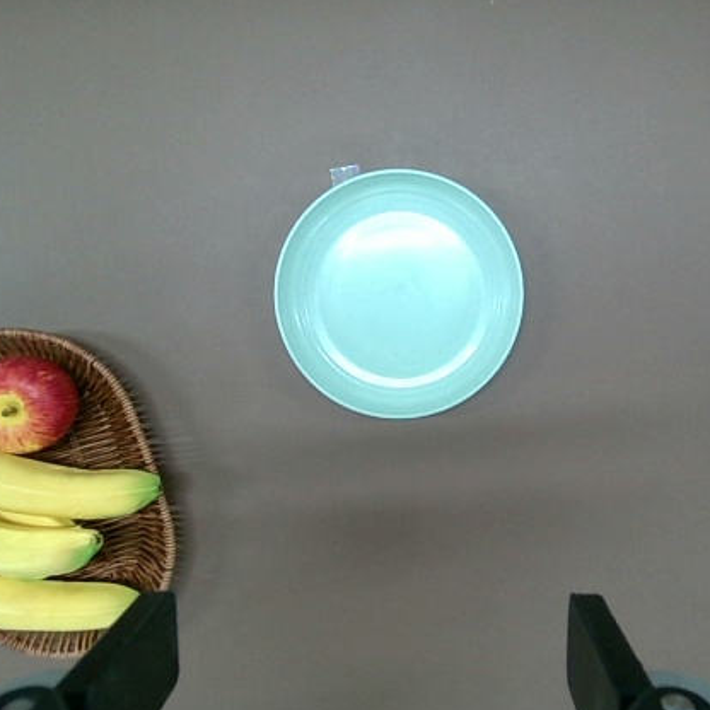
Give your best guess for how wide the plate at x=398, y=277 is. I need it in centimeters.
I'd estimate 19.8 cm.
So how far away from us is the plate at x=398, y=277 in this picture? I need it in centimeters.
Its depth is about 54.1 cm.
